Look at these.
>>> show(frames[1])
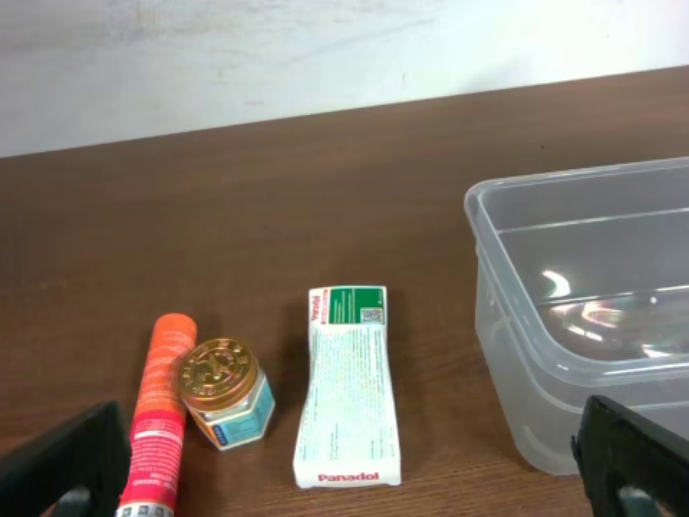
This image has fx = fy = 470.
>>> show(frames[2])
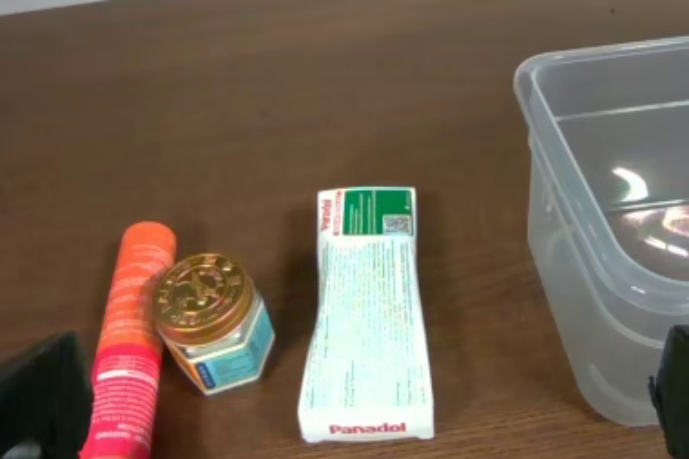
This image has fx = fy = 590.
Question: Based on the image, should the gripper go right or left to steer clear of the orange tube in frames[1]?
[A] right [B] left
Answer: [A] right

